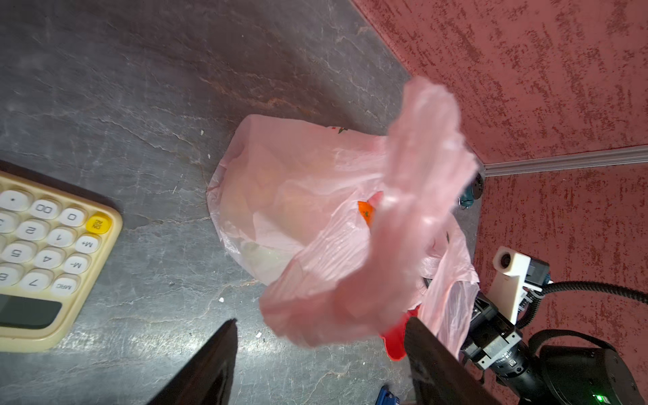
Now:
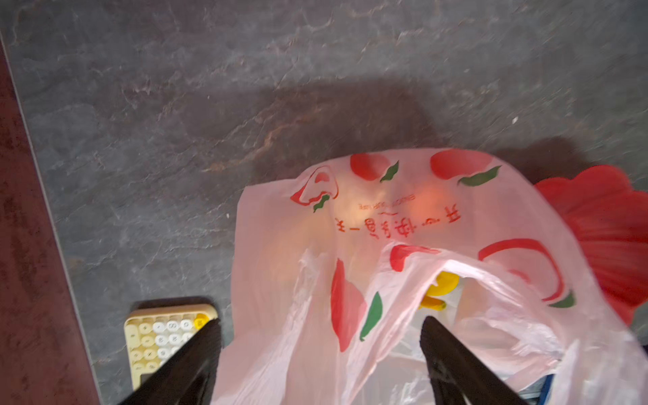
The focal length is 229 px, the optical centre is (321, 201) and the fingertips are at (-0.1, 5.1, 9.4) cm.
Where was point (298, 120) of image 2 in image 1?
[298, 107]
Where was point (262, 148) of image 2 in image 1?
[264, 104]
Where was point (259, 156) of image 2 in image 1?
[258, 107]
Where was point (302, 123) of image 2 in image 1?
[300, 110]
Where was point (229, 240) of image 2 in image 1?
[189, 156]
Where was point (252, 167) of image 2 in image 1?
[248, 111]
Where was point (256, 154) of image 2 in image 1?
[257, 104]
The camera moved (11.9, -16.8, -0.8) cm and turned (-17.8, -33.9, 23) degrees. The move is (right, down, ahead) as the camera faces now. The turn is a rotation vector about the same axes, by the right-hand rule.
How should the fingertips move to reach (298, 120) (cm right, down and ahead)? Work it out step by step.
Same point in image 1: (298, 107)
Lens distortion: small
Without the rotation = (298, 107) rotated by (17.8, 33.9, -23) degrees = (384, -12)
Disparity in y = -12 - 120 = -132 px
Pixels from centre = -12 - 201 = -213 px
Depth = (focal length * move down - pixels from centre * move ahead) / disparity = (229 * (-16.8) - (-213) * (-0.8)) / (-132) = (-3847.2 - 170.4) / (-132) = -4017.6 / (-132) = 30.4 cm
Right of the camera: about -3.1 cm
Down from the camera: about -10.0 cm
Offset = (right, down, depth) - fingertips = (-3.1, -10.0, 30.4) - (-0.1, 5.1, 9.4) = (-3.0, -15.1, 21.0) cm
Between the fingers? no
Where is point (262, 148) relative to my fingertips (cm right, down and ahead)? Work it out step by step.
Same point in image 1: (264, 104)
Lens distortion: small
Without the rotation = (264, 104) rotated by (17.8, 33.9, -23) degrees = (346, 17)
Disparity in y = 17 - 148 = -131 px
Pixels from centre = 17 - 201 = -184 px
Depth = (focal length * move down - pixels from centre * move ahead) / disparity = (229 * (-16.8) - (-184) * (-0.8)) / (-131) = (-3847.2 - 147.2) / (-131) = -3994.4 / (-131) = 30.5 cm
Right of the camera: about -7.9 cm
Down from the camera: about -6.6 cm
Offset = (right, down, depth) - fingertips = (-7.9, -6.6, 30.5) - (-0.1, 5.1, 9.4) = (-7.8, -11.7, 21.1) cm
Between the fingers? no
